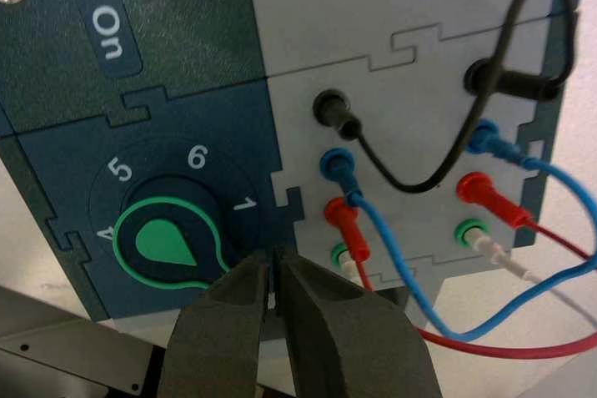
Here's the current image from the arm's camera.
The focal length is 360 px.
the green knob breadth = 1.9 centimetres.
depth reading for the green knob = 13.5 centimetres.
